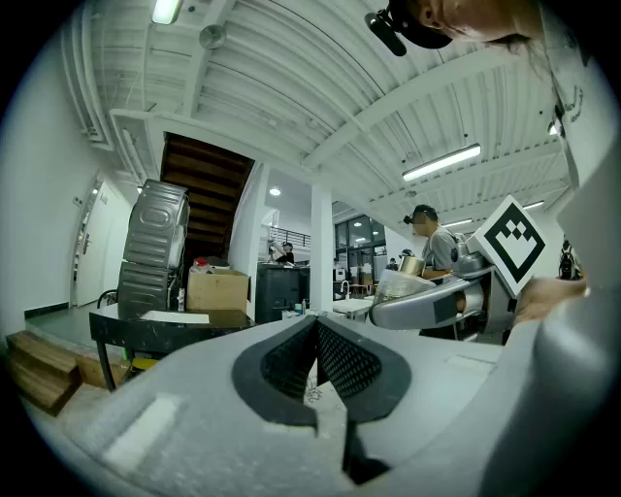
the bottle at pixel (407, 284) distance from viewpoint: 0.12 m
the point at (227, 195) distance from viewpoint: 2.03 m
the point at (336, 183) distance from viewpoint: 2.40 m
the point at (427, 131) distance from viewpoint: 1.26 m
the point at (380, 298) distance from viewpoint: 0.14 m
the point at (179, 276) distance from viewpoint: 1.35 m
